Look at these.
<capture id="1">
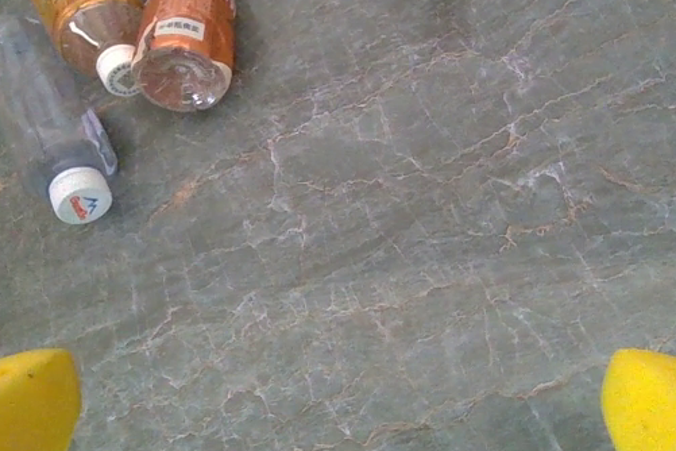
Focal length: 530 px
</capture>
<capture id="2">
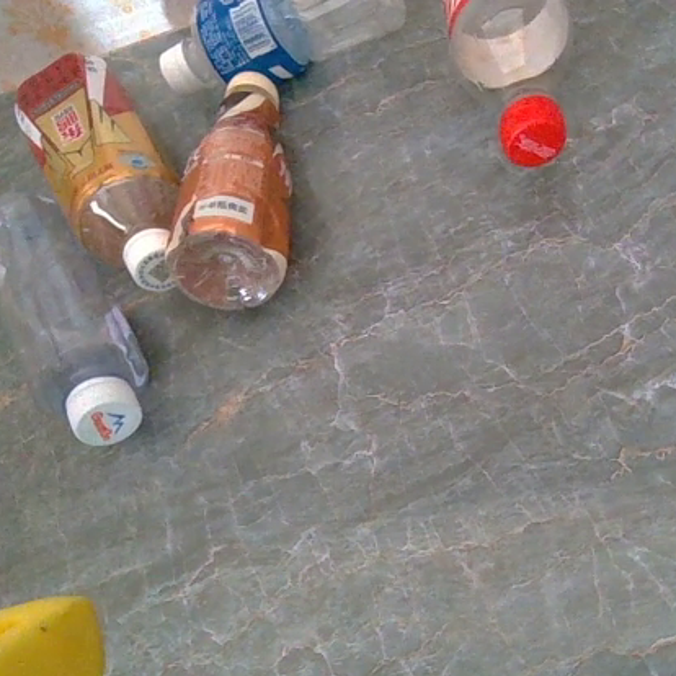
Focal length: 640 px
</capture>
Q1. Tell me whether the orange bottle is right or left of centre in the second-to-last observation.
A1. left

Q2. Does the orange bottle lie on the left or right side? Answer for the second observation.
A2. left

